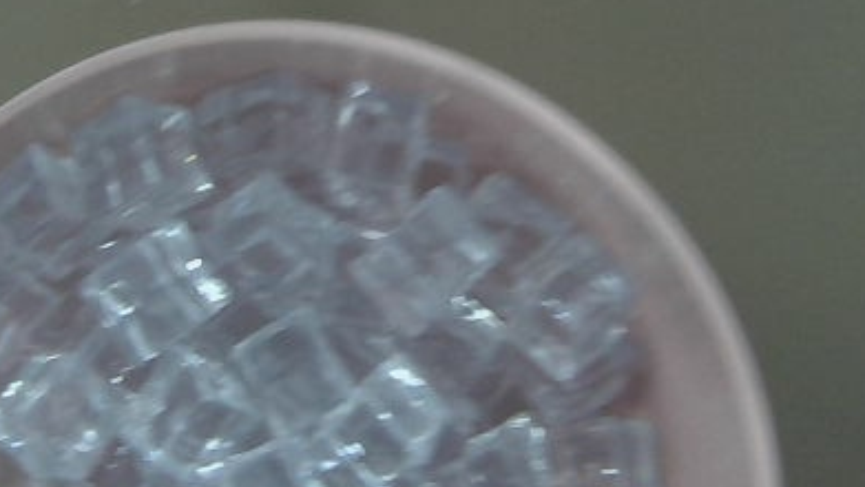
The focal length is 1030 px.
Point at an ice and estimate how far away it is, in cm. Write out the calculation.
Pixel: (155, 291)
Edges: (102, 320), (201, 254)
Size in the image = √((201 − 102)² + (320 − 254)²) = 119 px
True size ≈ 2.7 cm
Depth = focal length × true size ÷ size in the image = 1030 × 2.7 ÷ 119 = 23.4 cm
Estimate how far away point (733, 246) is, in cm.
28.8
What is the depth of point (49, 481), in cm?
24.0
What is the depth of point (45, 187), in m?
0.229
